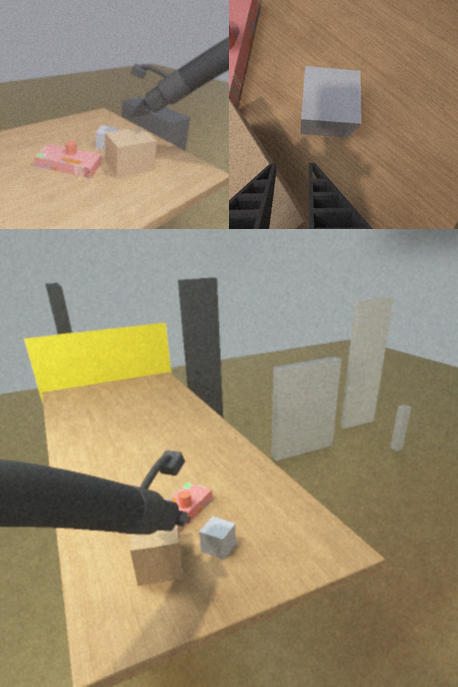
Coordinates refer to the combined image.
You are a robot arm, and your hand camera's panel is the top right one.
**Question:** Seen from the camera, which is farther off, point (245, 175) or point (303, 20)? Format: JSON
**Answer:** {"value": "point (303, 20)"}

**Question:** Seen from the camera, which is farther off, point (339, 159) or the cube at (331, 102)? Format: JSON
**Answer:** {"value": "point (339, 159)"}

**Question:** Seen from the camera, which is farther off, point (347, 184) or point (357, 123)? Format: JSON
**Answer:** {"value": "point (347, 184)"}

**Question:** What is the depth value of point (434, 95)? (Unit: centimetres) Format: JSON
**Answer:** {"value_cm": 30.3}

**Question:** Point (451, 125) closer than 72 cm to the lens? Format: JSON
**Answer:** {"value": true}

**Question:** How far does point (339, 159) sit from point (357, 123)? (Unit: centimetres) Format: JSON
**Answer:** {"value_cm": 6.2}

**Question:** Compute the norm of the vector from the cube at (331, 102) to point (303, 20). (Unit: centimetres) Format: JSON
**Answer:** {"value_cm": 16.2}

